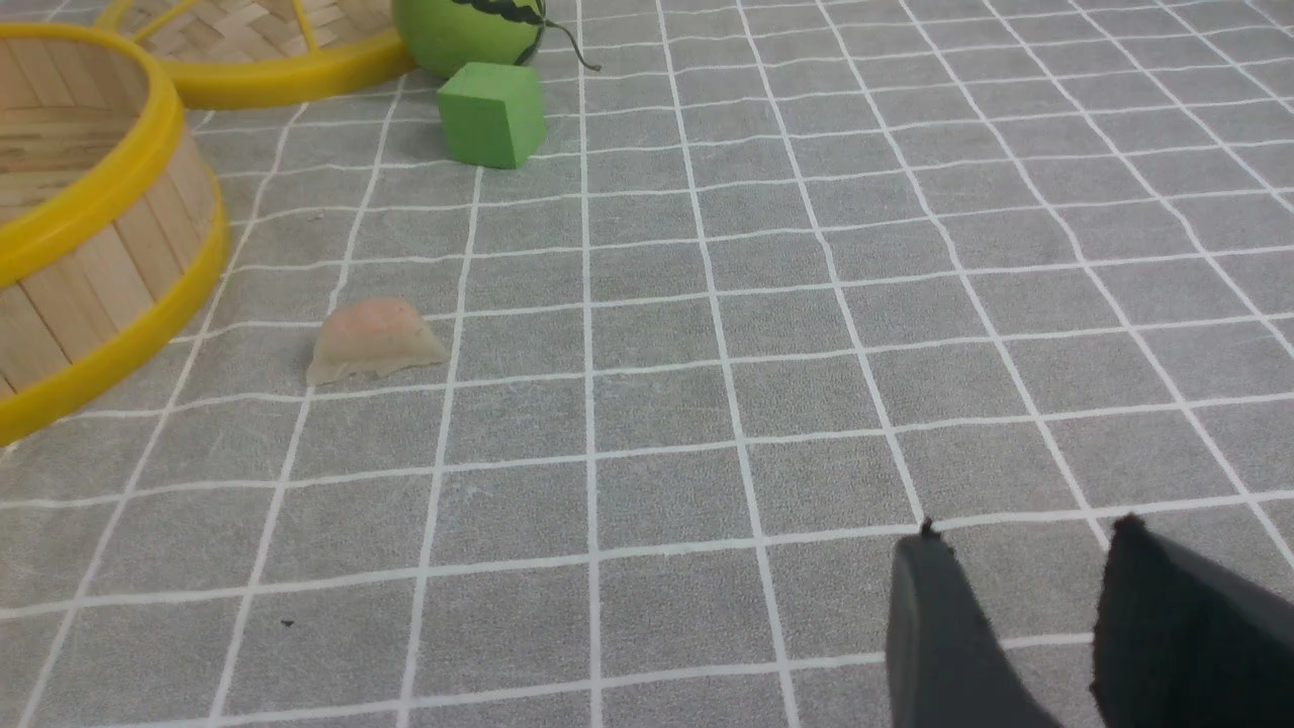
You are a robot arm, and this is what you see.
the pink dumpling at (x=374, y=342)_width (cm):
4.2
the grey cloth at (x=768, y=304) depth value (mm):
340
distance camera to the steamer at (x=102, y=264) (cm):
30.6
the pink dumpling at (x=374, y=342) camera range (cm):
33.1
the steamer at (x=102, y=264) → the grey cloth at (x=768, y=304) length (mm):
228
